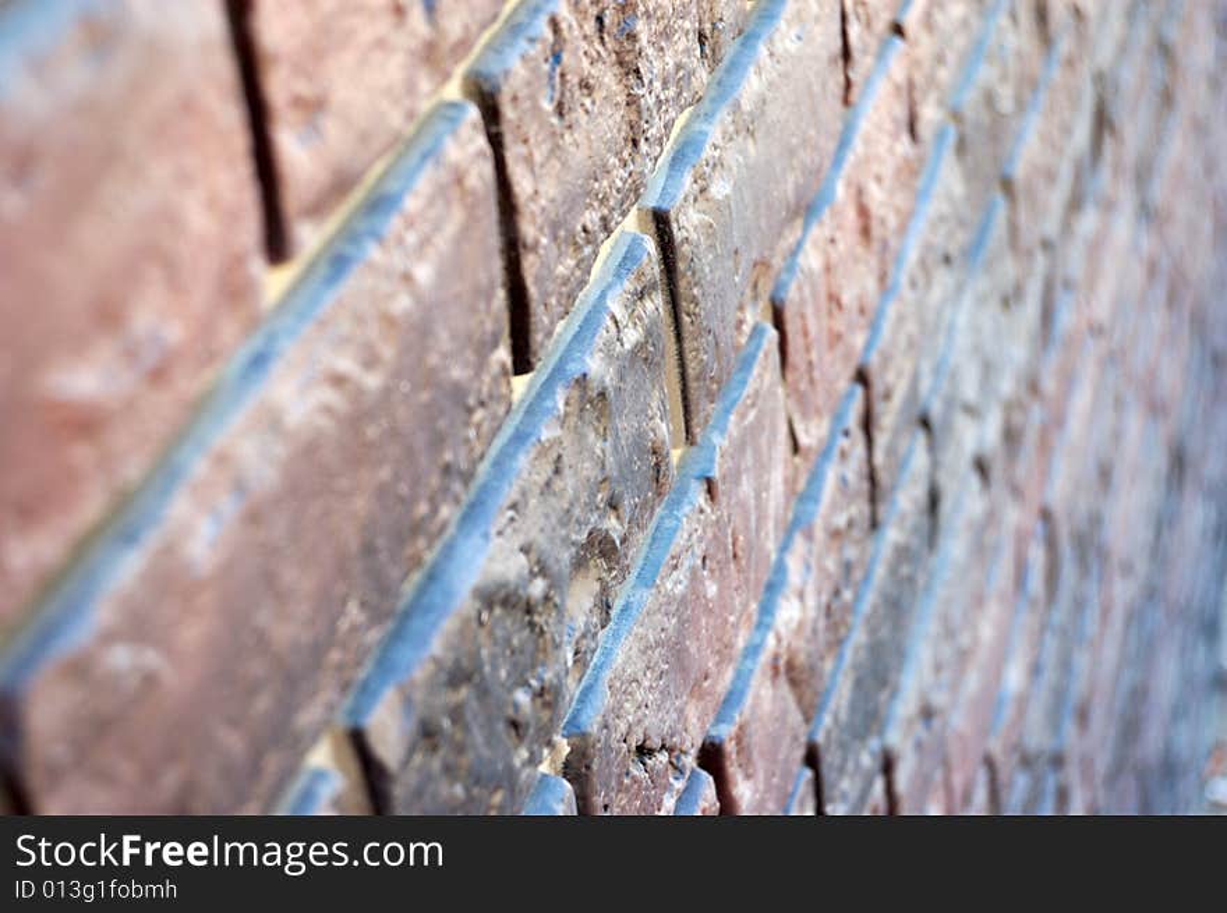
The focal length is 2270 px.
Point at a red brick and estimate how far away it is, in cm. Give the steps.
Location: (688, 605)
Endpoints: (608, 810), (775, 342)
Size in the image = √((775 − 608)² + (810 − 342)²) = 497 px
Physical size ≈ 15.3 cm
Distance from the camera = focal length × physical size ÷ size in the image = 2270 × 15.3 ÷ 497 = 69.9 cm
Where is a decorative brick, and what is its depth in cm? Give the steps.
Location: (526, 563)
Endpoints: (417, 810), (656, 262)
Size in the image = √((656 − 417)² + (810 − 262)²) = 598 px
Physical size ≈ 15.7 cm
Distance from the camera = focal length × physical size ÷ size in the image = 2270 × 15.7 ÷ 598 = 59.6 cm
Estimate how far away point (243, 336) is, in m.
0.48
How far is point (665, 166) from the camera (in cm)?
67.4
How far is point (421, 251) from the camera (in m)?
0.53
